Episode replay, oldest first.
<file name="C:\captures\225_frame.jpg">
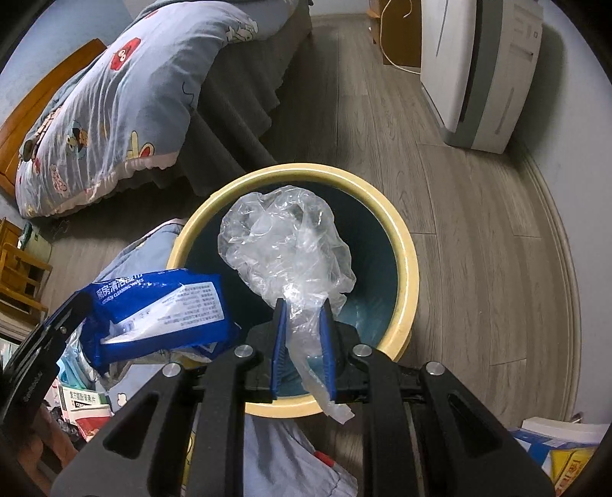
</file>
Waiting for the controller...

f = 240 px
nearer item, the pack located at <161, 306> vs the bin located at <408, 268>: the pack
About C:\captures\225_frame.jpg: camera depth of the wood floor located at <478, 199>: 474 mm
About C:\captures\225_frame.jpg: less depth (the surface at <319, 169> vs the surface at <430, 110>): the surface at <319, 169>
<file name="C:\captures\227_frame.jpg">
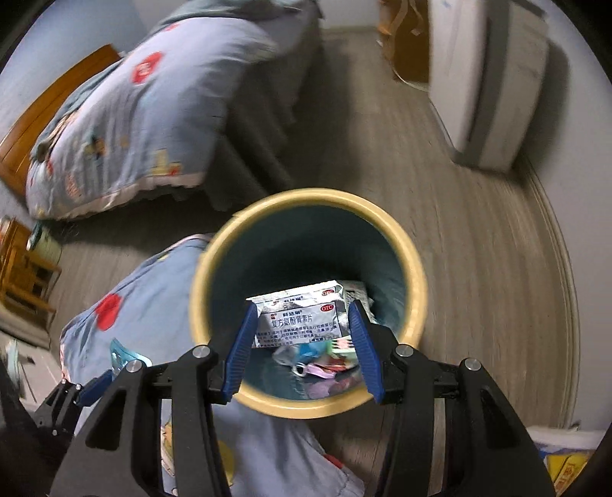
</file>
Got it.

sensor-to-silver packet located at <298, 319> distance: 120 mm
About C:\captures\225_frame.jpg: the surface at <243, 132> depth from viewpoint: 396 mm
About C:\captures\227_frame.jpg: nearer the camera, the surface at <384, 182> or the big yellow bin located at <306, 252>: the big yellow bin located at <306, 252>
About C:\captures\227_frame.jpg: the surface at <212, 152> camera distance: 295 mm
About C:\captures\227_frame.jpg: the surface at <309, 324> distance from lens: 119 mm
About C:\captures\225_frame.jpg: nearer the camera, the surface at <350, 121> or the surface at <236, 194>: the surface at <236, 194>
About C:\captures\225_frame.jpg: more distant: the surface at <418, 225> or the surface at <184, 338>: the surface at <418, 225>
